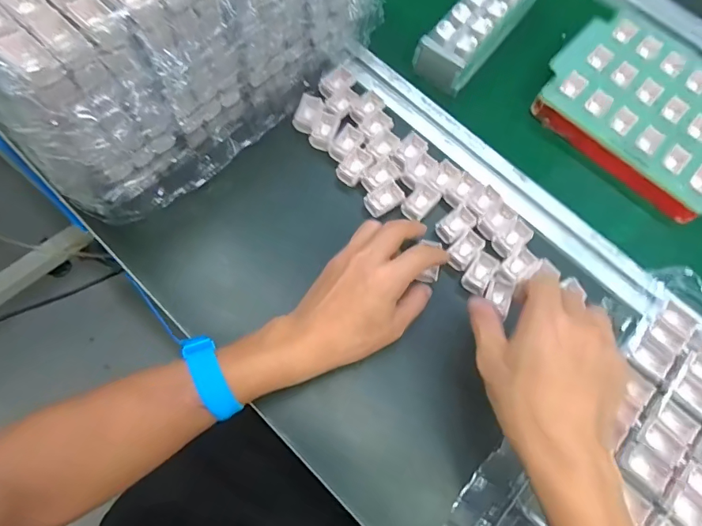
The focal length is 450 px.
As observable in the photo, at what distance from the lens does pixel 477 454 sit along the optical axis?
0.363 m

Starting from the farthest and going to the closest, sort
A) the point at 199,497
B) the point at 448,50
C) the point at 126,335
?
1. the point at 126,335
2. the point at 448,50
3. the point at 199,497

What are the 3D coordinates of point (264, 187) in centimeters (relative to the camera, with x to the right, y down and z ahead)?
(-8.4, -7.3, 43.8)

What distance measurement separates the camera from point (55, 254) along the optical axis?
102.2 centimetres

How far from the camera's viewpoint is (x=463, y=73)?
0.490 metres

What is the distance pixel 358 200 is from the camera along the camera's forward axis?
441 mm

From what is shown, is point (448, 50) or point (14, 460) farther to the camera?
point (448, 50)

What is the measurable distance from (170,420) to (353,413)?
14.8 cm

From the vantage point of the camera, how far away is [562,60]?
496 mm

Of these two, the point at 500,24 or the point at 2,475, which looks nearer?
the point at 2,475

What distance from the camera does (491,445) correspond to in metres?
0.363

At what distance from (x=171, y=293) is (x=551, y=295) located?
32.3 centimetres

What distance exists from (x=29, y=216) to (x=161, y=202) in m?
1.398

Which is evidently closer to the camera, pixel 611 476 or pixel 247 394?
pixel 611 476

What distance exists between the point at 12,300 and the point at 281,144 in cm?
87.8

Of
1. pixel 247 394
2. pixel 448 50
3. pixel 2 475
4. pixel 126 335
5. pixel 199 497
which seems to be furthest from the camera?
pixel 126 335

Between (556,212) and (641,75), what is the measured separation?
20.1 centimetres

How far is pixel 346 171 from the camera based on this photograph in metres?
0.433

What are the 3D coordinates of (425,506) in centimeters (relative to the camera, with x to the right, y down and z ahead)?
(5.8, 18.9, 35.1)

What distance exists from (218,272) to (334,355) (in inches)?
6.29

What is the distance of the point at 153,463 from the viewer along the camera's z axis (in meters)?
0.324

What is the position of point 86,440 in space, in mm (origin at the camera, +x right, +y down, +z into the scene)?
(-164, 110, 281)

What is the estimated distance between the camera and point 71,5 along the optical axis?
0.965 feet
